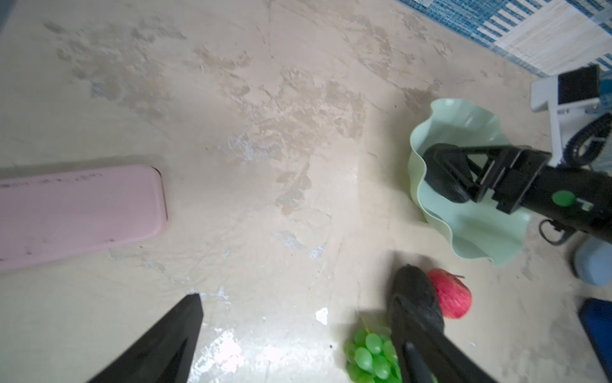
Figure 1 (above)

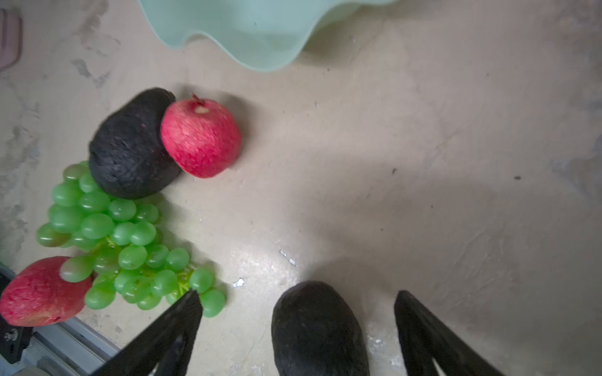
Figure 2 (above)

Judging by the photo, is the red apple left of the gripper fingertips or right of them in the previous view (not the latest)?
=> right
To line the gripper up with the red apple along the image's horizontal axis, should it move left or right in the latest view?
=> left
